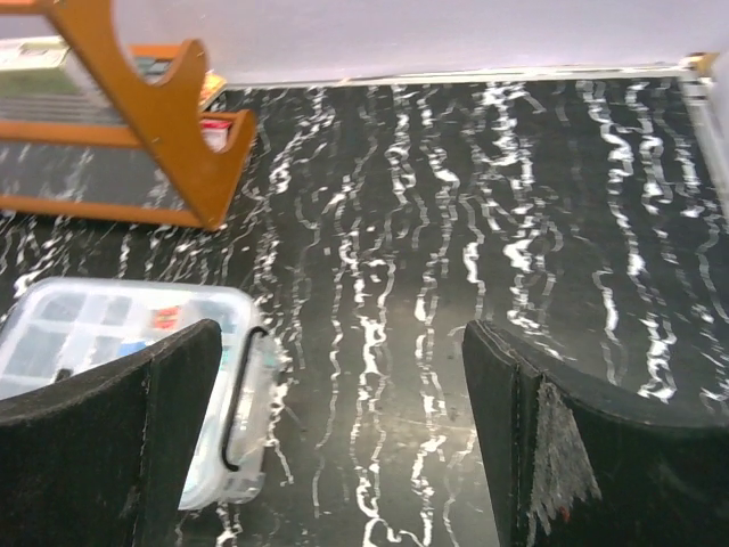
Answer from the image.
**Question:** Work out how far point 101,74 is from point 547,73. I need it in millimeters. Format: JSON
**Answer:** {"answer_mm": 565}

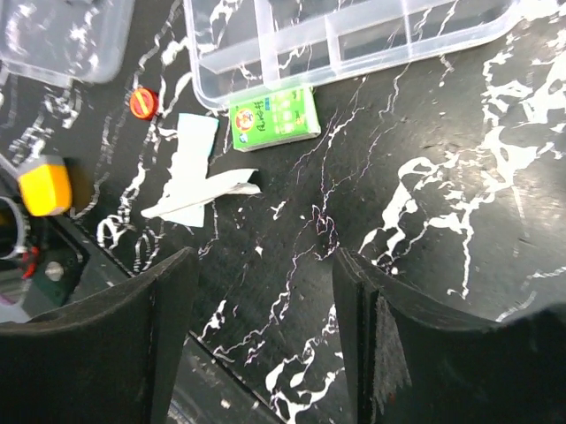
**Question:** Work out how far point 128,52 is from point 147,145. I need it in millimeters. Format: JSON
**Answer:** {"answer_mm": 84}

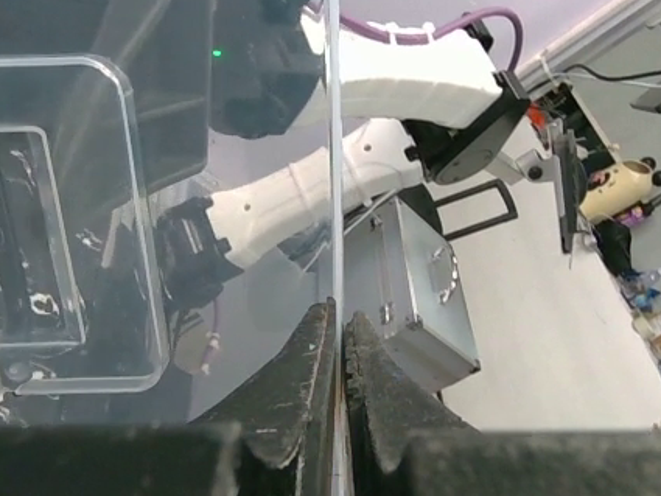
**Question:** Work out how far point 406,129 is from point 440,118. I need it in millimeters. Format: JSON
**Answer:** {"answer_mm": 62}

